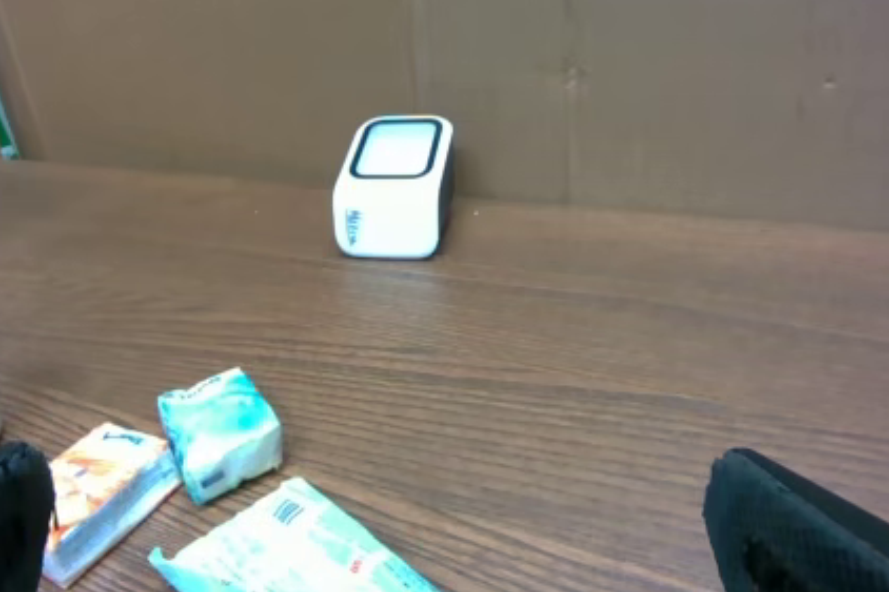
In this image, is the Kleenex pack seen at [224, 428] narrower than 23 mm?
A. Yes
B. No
B
